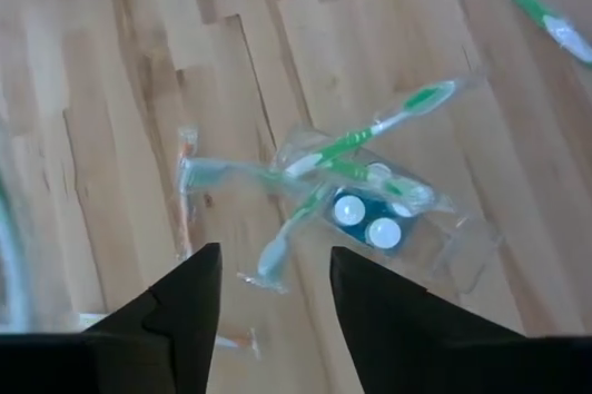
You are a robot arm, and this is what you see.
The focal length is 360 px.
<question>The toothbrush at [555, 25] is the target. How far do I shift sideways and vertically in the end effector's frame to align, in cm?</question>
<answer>Right by 29.0 centimeters, up by 9.4 centimeters.</answer>
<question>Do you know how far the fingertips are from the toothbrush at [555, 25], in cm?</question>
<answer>41.8 centimeters.</answer>
